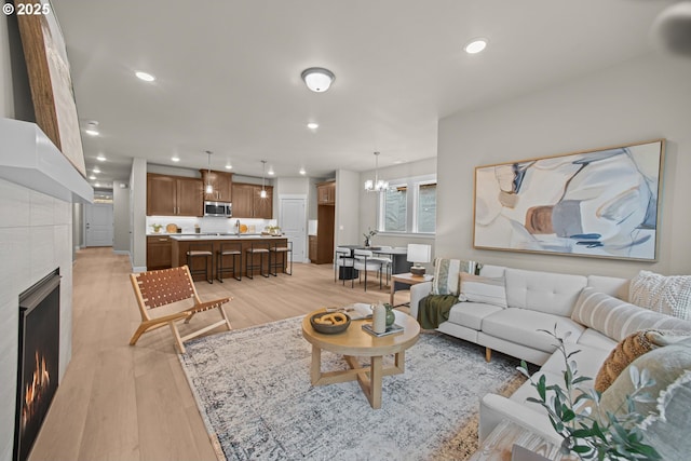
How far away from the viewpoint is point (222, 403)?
7.14 ft

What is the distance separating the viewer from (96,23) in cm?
233

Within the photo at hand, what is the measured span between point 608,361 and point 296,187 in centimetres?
855

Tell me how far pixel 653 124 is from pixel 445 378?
273 cm

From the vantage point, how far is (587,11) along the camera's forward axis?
2135mm

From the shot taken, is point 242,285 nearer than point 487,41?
No

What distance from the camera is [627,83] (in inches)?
106

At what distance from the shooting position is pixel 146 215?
718 cm

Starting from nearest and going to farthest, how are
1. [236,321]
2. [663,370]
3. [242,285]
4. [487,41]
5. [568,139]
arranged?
1. [663,370]
2. [487,41]
3. [568,139]
4. [236,321]
5. [242,285]

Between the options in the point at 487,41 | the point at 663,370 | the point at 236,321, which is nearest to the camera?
the point at 663,370

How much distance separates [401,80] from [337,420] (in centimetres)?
302

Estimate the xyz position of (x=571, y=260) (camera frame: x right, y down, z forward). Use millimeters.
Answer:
(2203, 294, 3010)

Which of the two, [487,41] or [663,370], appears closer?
[663,370]

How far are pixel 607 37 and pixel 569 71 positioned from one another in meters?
0.47

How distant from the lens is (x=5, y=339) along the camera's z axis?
52.6 inches

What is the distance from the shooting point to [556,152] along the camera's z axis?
3.09 meters

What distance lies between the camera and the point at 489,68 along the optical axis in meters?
2.84

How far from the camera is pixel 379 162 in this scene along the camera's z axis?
698 centimetres

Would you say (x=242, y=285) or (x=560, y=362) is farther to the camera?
(x=242, y=285)

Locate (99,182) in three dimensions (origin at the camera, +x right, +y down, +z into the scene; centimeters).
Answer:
(-873, -169, 1098)

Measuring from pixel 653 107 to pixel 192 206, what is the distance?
849cm

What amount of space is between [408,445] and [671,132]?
3.13m

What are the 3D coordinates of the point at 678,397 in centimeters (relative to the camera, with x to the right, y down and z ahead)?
(96, 48, 89)
